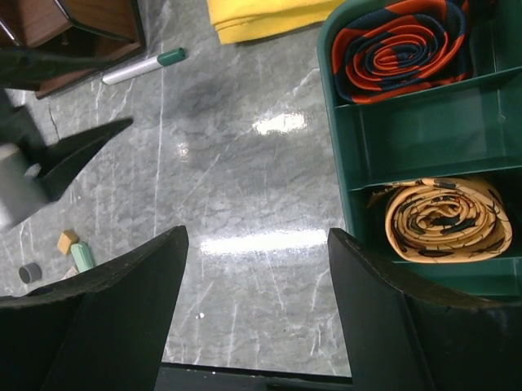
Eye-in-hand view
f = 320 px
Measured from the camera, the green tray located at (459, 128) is 26.1 cm away.
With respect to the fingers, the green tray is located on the right.
